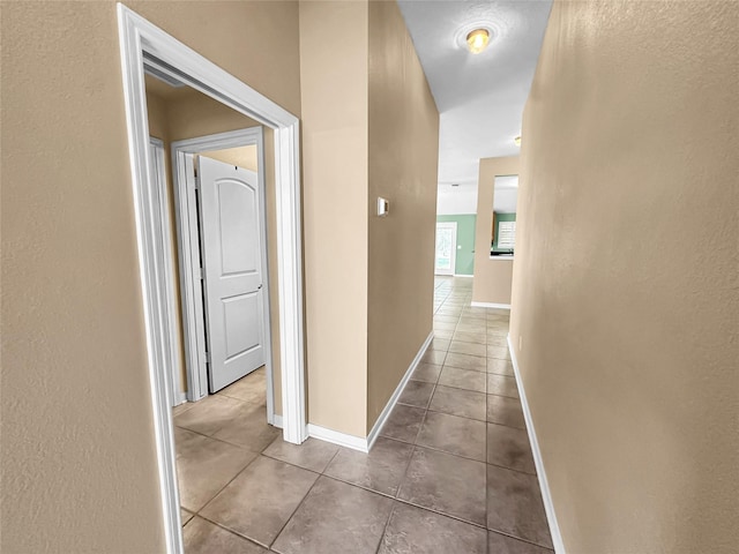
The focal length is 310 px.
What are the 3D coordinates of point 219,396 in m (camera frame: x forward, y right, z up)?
(2.68, -1.30, -1.04)

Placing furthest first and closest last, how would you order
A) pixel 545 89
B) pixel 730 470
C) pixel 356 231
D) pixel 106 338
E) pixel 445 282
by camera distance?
pixel 445 282
pixel 545 89
pixel 356 231
pixel 106 338
pixel 730 470

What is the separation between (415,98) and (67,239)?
8.68ft

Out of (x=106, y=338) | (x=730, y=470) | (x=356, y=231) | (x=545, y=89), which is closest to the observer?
(x=730, y=470)

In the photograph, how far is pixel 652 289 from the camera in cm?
73

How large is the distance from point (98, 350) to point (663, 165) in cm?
154

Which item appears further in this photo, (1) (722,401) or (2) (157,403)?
(2) (157,403)

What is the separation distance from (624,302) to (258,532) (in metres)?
1.76

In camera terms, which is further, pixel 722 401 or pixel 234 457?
pixel 234 457

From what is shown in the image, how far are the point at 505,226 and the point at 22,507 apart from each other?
7452mm

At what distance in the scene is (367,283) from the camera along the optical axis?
6.04 feet

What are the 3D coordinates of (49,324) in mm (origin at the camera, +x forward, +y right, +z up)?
(801, -833, -125)

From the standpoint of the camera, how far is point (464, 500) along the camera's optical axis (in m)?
1.61

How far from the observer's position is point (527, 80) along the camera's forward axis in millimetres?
2988

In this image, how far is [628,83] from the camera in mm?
877

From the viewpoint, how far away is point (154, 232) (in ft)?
3.44

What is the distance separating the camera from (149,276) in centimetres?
104

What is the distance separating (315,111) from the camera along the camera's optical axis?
5.98ft

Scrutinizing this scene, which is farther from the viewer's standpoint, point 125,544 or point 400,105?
point 400,105

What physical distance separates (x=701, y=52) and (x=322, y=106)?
5.33 feet

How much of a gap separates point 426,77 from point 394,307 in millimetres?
2278

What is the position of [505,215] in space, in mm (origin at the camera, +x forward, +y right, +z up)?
(6664, 2936, 1337)

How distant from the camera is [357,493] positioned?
1.66 metres
